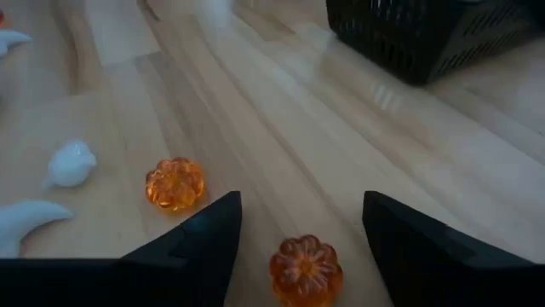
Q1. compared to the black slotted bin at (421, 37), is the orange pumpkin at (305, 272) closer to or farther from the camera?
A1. Closer.

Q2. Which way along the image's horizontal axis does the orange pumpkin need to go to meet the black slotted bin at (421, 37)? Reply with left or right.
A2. Right.

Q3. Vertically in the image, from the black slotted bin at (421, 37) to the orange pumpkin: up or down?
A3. Down.

